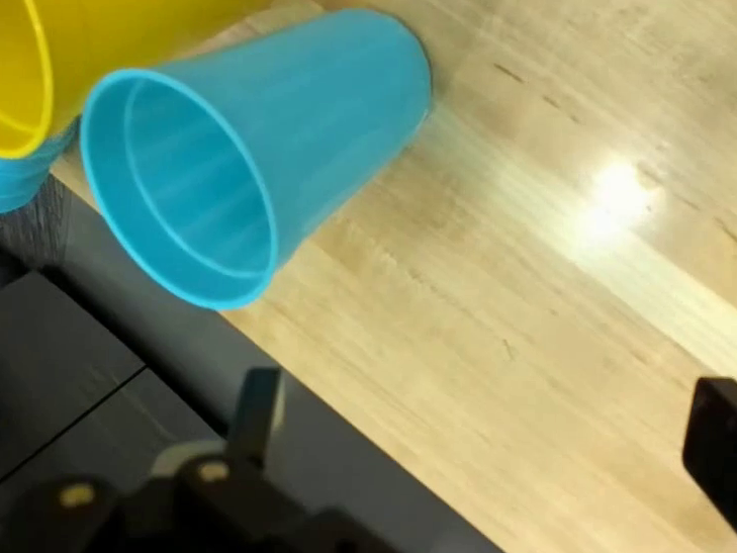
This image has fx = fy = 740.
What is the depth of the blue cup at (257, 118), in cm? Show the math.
True size ≈ 6.3 cm
Endpoints: (237, 45), (294, 251)
Size in pixels = √((294 - 237)² + (251 - 45)²) = 214 px
Distance from the camera = focal length · true size / size in pixels = 740 · 6.3 / 214 = 21.8 cm
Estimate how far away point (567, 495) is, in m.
0.364
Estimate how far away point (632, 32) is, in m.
0.236
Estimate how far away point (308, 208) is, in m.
0.213
